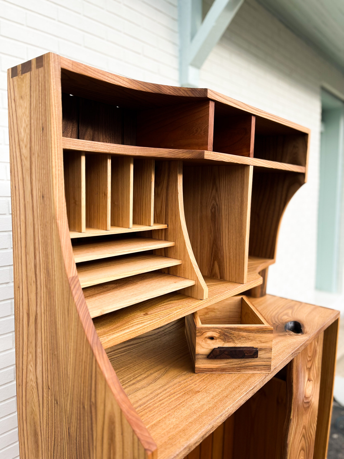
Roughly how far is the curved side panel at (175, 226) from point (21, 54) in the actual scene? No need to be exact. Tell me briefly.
About 79 cm.
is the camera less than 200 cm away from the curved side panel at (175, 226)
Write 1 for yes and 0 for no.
1
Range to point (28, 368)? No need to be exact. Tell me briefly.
The camera is 99 cm from point (28, 368).
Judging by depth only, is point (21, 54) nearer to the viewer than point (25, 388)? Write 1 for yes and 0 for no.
0
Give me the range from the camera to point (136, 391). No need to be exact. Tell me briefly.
Estimated at 106 cm.
